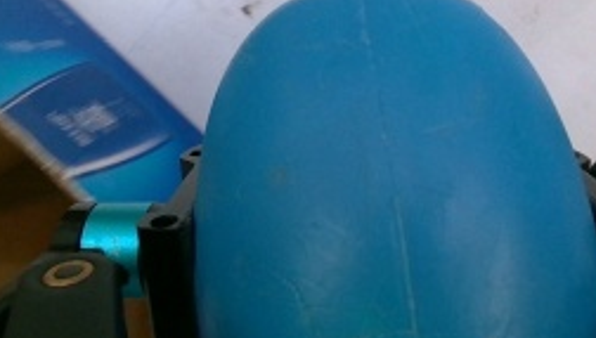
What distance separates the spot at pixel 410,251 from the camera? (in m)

about 0.067 m

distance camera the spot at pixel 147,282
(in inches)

about 3.3 in

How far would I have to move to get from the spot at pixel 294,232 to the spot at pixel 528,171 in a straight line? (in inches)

about 1.4 in

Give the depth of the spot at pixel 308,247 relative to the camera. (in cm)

about 7.0 cm

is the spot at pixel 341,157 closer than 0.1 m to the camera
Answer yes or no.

yes

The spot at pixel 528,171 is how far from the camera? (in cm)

about 7.4 cm

